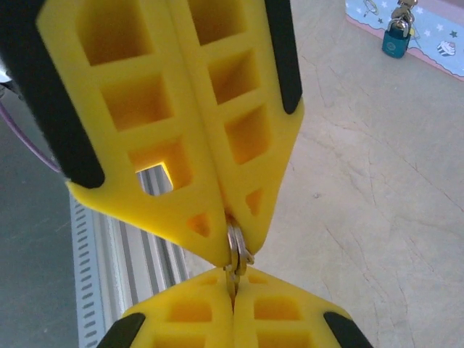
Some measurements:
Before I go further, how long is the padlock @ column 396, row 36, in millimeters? That's around 38 millimeters.
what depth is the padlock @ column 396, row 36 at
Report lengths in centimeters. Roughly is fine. Depth: 29 centimeters.
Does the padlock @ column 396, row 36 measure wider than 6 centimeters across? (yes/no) No
